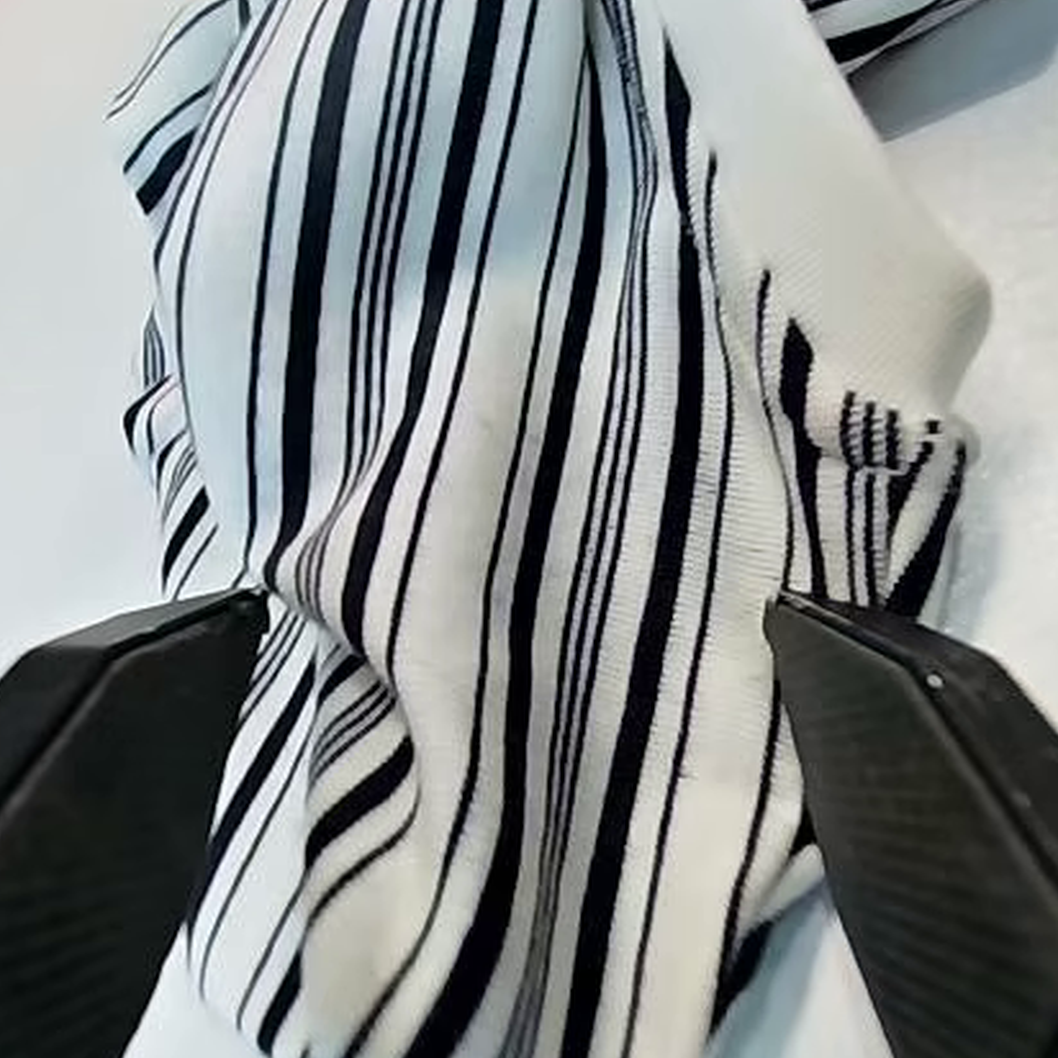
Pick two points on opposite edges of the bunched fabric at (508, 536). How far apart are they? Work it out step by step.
True size ≈ 12.3 cm
Edge pixels: (165, 536), (948, 536)
Size in the image = 948 − 165 = 783 px
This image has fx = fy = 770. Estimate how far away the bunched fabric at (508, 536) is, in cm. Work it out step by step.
Distance = focal length × true size / size in the image = 770 × 12.3 / 783 = 12.1 cm
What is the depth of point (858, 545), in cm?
9.8
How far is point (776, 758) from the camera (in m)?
0.093
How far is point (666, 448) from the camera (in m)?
0.109
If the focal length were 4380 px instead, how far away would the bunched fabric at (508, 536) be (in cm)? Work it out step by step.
Distance = focal length × true size / size in the image = 4380 × 12.3 / 783 = 68.8 cm
